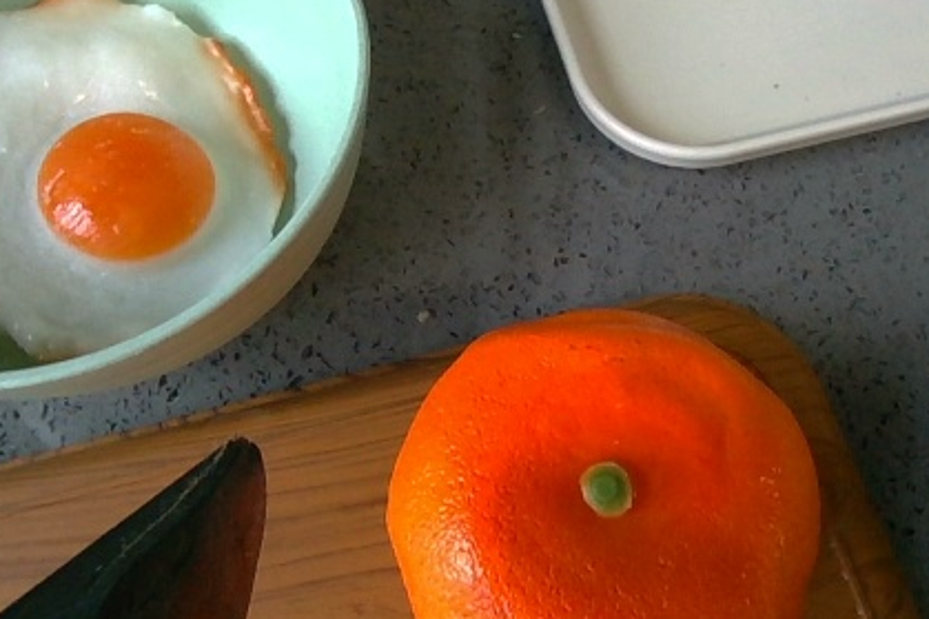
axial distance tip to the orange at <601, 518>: 0.7 inches
